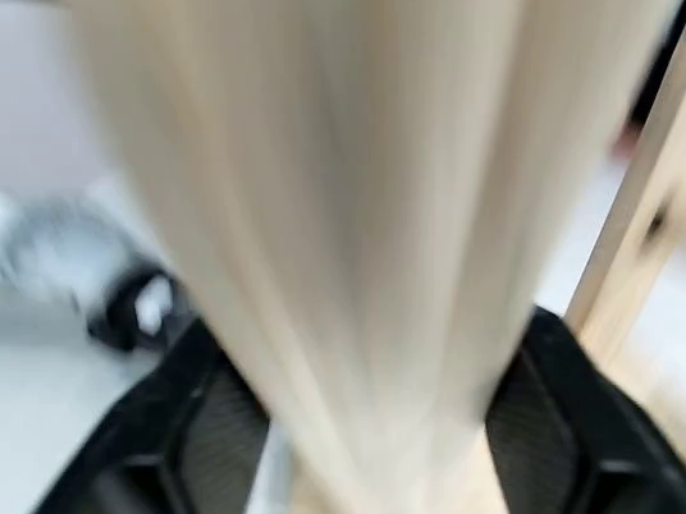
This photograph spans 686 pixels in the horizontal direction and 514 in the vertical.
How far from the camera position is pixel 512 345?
61 mm

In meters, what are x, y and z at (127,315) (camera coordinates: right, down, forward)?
(-0.133, 0.036, 0.245)

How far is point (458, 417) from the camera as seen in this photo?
7.0 cm

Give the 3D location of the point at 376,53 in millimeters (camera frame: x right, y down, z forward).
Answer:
(4, -22, 43)

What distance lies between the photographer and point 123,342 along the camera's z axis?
9.94 inches

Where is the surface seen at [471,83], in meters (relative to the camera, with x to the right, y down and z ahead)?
(0.015, -0.020, 0.045)

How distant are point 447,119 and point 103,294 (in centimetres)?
25.1

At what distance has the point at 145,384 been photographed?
0.192 ft

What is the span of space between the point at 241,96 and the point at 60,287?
249 millimetres

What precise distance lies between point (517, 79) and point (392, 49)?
0.01m

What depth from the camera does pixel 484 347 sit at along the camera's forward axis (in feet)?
0.20

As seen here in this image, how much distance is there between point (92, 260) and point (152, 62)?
0.777 feet

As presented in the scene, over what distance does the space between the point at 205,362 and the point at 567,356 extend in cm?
5.6

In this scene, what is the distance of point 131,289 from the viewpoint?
0.806ft

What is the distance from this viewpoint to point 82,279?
0.787 feet

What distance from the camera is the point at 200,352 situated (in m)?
0.06

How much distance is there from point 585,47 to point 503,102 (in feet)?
0.03

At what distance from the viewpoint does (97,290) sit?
239 millimetres
